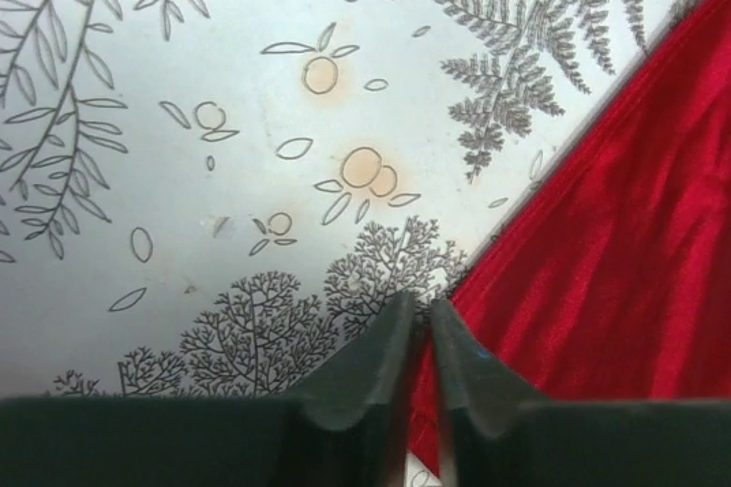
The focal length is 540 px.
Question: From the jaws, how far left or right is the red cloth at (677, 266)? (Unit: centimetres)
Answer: 10.7 centimetres right

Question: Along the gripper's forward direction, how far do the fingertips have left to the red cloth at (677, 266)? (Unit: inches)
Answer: 2.2 inches

